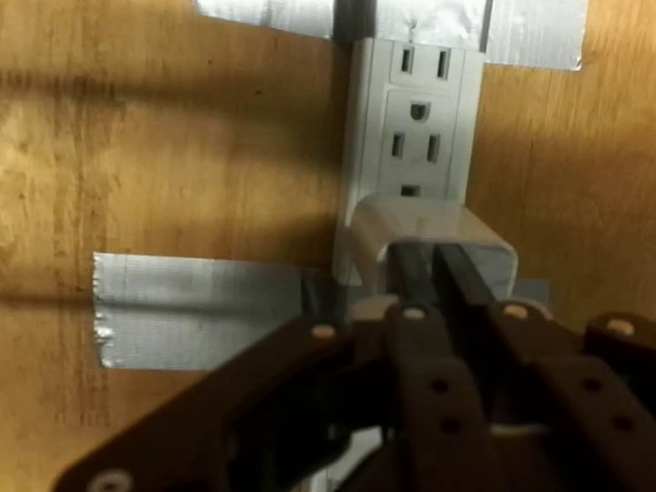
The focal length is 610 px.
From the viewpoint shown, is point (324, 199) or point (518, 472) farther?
point (324, 199)

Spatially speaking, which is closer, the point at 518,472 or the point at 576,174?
the point at 518,472

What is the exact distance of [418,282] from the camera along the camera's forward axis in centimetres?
14.6

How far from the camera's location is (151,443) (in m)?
0.087

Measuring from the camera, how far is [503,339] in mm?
115

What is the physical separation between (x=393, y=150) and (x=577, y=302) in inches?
4.54

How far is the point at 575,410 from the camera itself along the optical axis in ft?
0.284

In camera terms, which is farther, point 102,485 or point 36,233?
point 36,233

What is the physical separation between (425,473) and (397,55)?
0.549 ft

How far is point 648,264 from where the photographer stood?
0.269 m

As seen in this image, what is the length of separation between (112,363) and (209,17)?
0.140m

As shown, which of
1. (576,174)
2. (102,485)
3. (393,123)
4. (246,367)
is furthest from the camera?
(576,174)

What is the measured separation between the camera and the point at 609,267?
0.876 ft

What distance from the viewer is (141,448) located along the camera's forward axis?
0.283 ft

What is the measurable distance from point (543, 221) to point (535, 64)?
64 millimetres

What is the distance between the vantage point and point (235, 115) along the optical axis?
23.7 cm

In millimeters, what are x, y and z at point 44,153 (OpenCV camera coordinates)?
(-106, -34, 232)

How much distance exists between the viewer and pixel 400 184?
222mm

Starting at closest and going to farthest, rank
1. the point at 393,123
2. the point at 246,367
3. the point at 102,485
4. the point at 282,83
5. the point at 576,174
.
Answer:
the point at 102,485 → the point at 246,367 → the point at 393,123 → the point at 282,83 → the point at 576,174

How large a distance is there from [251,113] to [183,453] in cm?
17.2

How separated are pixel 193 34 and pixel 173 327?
0.113 m

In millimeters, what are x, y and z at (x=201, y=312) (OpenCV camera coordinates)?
(-51, 27, 249)

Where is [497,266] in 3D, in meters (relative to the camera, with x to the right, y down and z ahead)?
(0.049, 0.006, 0.179)
